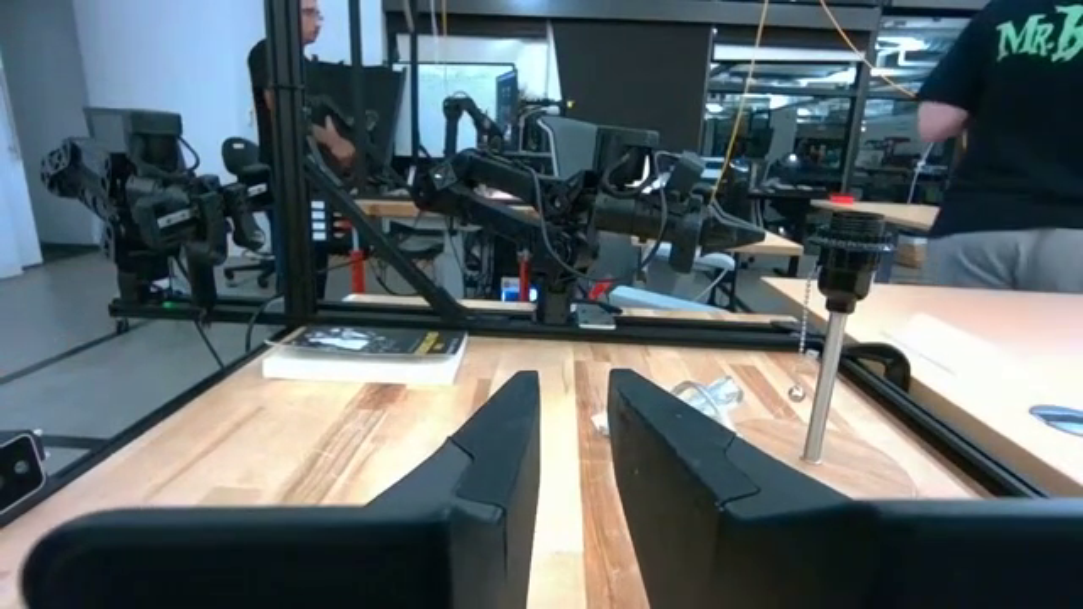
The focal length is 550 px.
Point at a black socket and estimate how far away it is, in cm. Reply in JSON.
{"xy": [852, 242], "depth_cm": 36.1}
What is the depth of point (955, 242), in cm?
124.9
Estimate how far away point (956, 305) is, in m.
1.015
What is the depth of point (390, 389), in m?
0.583
